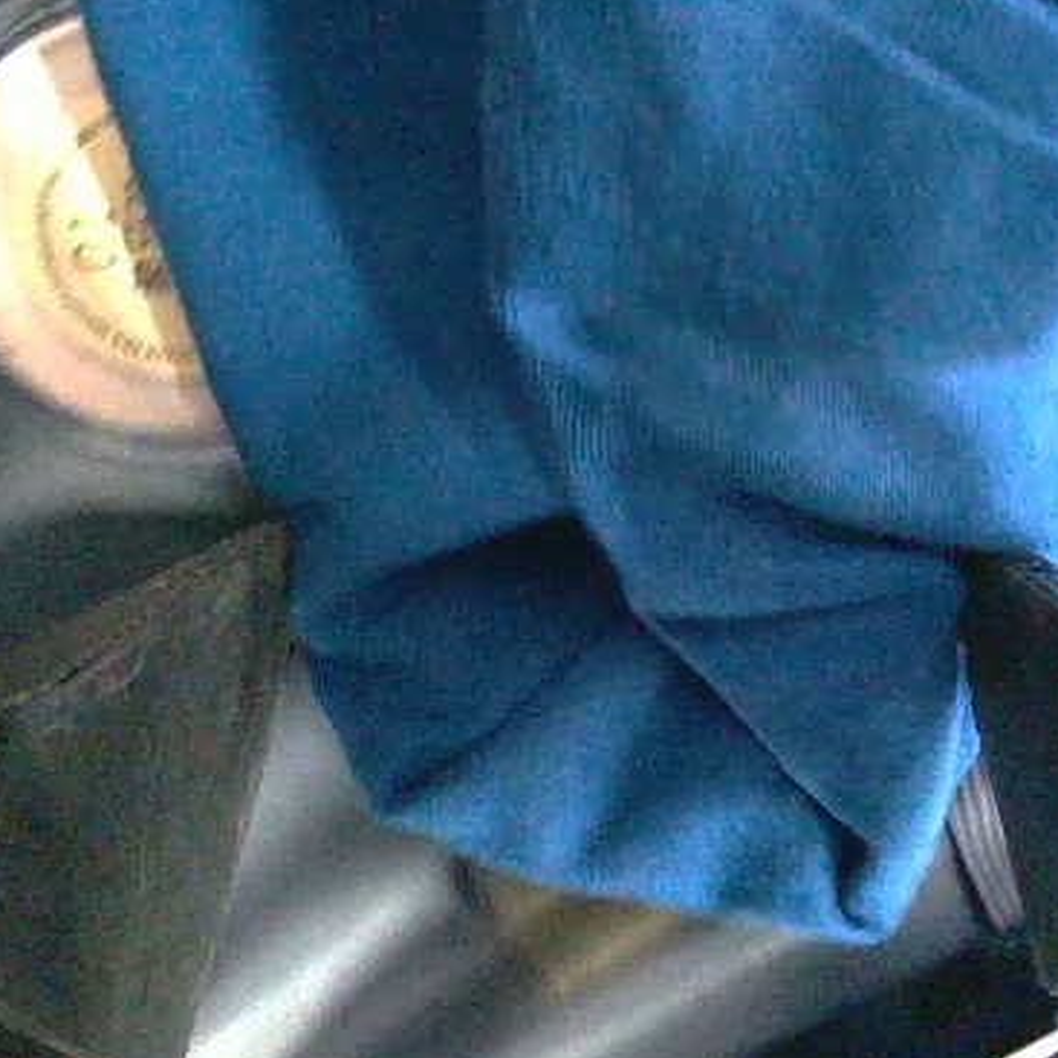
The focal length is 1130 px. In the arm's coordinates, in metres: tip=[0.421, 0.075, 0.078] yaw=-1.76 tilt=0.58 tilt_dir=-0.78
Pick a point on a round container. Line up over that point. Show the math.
Round container: pixel (33, 276)
Spot straight below the gripper: (622, 561)
Offset right in the image ~ -0.066 m
Offset up in the image ~ 0.038 m
Image right, in the arm's axes = (cos(yaw), sin(yaw)) = (cos(-1.76), sin(-1.76)) = (-0.188, -0.982)
Image up, in the arm's axes = (-sin(yaw), cos(yaw)) = (0.982, -0.188)
Move = offset right * image right + offset up * image up = -0.066 * (-0.188, -0.982) + 0.038 * (0.982, -0.188) = (0.050, 0.058) m
Goal = tip + move = (0.421, 0.075) + (0.050, 0.058) = (0.471, 0.133) m
Length of the move = sqrt(0.050**2 + 0.058**2) = 0.077 m
Lined up before moving (within 0.02 m)? 0.077 >= 0.02, so no
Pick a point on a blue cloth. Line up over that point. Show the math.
Blue cloth: pixel (744, 203)
Spot straight below the gripper: (622, 561)
Offset right in the image ~ -0.008 m (measured parallel to the ground, though from here the point appears right of the landing spot)
Offset up in the image ~ 0.057 m
Image right, in the arm's axes = (cos(yaw), sin(yaw)) = (cos(-1.76), sin(-1.76)) = (-0.188, -0.982)
Image up, in the arm's axes = (-sin(yaw), cos(yaw)) = (0.982, -0.188)
Move = offset right * image right + offset up * image up = -0.008 * (-0.188, -0.982) + 0.057 * (0.982, -0.188) = (0.057, -0.003) m
Goal = tip + move = (0.421, 0.075) + (0.057, -0.003) = (0.478, 0.072) m
Length of the move = sqrt(0.057**2 + (-0.003)**2) = 0.057 m
Lined up before moving (within 0.02 m)? 0.057 >= 0.02, so no
